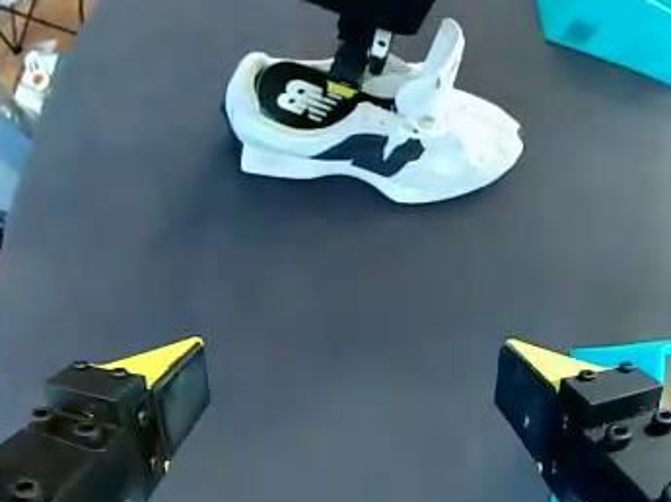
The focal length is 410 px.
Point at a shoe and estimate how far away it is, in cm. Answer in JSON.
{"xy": [428, 143], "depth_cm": 35.0}
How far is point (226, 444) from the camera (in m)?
0.318
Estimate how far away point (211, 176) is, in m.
0.395
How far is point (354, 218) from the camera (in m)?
0.398
